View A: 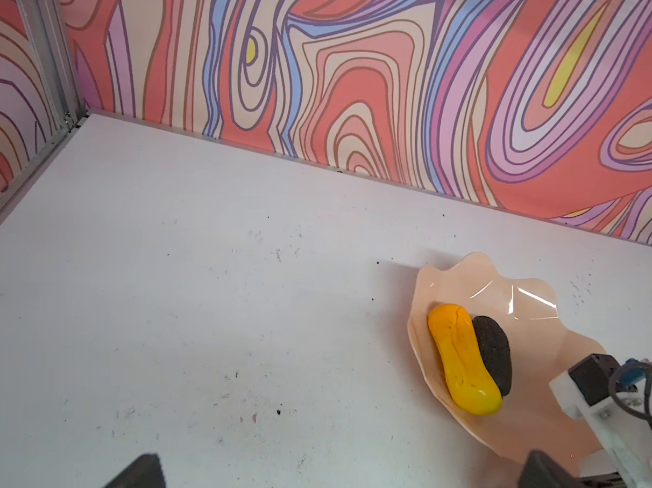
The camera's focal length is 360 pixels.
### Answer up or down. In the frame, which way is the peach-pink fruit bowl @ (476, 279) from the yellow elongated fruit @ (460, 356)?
Up.

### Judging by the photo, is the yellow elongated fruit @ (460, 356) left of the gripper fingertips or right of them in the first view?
Right.

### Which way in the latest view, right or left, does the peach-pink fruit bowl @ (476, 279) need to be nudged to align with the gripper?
Left.

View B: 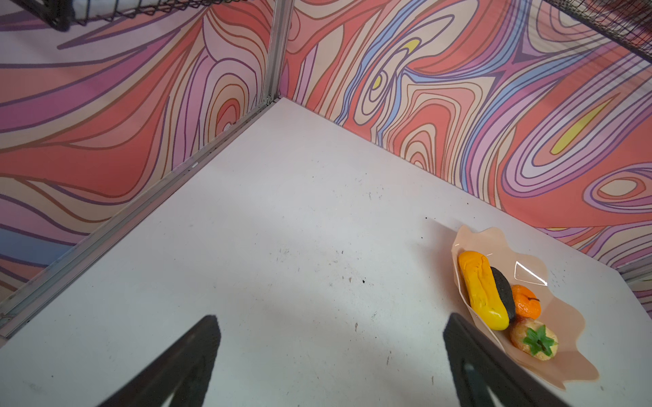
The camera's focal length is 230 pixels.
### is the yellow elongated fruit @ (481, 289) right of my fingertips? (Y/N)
Y.

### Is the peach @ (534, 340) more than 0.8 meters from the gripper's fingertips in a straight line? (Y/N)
N.

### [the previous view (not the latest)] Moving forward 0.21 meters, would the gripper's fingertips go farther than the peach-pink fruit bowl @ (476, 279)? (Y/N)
N.

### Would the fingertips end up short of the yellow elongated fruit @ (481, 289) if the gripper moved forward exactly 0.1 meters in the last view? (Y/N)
Y.

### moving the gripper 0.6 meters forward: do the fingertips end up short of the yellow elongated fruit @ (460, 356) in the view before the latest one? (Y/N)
N.

